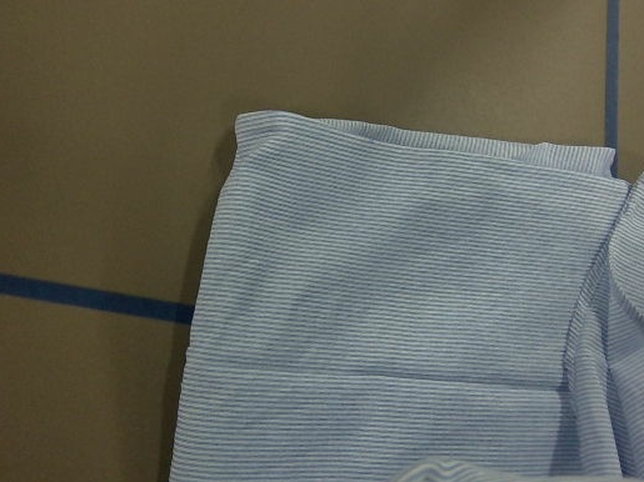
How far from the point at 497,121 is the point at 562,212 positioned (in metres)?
0.071

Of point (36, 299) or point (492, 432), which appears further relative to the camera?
point (492, 432)

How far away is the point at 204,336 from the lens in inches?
11.85

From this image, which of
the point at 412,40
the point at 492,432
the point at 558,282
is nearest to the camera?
the point at 492,432

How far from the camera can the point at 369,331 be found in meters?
0.318

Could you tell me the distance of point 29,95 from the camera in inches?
12.49

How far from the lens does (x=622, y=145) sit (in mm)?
381

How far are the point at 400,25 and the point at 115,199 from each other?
20.5cm

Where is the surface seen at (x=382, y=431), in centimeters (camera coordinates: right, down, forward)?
(3.2, 10.0, 30.8)

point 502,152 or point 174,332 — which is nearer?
point 174,332

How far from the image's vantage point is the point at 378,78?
14.09 inches

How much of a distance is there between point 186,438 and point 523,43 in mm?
320

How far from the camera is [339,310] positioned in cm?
31.5

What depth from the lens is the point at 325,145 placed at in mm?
325

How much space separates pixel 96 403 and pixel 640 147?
0.367 m

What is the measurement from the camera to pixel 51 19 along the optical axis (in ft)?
1.076

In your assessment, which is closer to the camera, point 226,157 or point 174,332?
point 174,332

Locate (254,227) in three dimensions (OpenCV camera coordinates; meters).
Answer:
(-0.036, -0.007, 0.312)

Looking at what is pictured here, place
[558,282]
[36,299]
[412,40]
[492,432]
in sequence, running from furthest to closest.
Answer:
[412,40]
[558,282]
[492,432]
[36,299]

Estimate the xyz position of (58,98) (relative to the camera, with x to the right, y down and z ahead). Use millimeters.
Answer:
(-143, -78, 320)

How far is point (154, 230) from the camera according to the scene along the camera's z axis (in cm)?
31.4

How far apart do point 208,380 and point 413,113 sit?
0.197m

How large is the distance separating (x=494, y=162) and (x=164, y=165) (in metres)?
0.193
